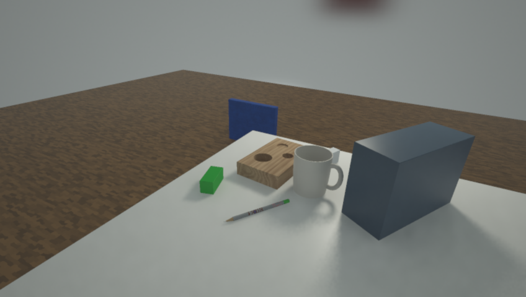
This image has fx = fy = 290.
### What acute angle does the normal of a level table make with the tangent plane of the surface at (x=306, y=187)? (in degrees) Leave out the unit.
4

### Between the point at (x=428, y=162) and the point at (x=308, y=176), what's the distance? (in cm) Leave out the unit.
21.0

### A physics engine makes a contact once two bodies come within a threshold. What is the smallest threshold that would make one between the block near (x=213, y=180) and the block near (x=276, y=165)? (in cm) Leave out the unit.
3.6

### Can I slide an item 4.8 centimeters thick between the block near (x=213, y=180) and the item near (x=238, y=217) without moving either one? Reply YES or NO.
YES.

